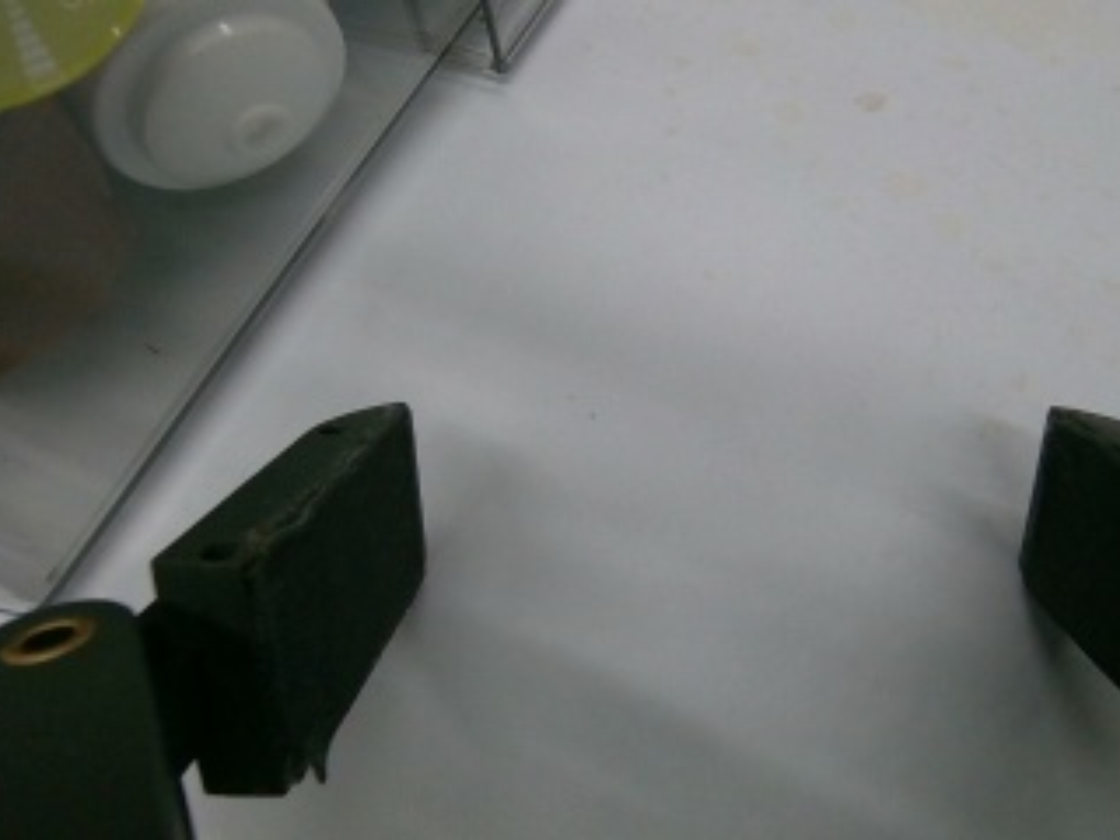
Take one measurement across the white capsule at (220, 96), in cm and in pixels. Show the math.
Real size ~ 3.3 cm
Edge pixels: (89, 96), (337, 96)
Size in pixels = 337 - 89 = 248 px
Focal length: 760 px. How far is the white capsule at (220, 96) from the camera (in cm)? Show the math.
Depth = focal length * real size / size in pixels = 760 * 3.3 / 248 = 10.1 cm
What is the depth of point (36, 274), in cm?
8.9
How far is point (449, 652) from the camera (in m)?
0.099
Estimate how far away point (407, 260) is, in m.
0.127
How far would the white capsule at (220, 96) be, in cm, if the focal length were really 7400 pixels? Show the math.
Depth = focal length * real size / size in pixels = 7400 * 3.3 / 248 = 98.5 cm
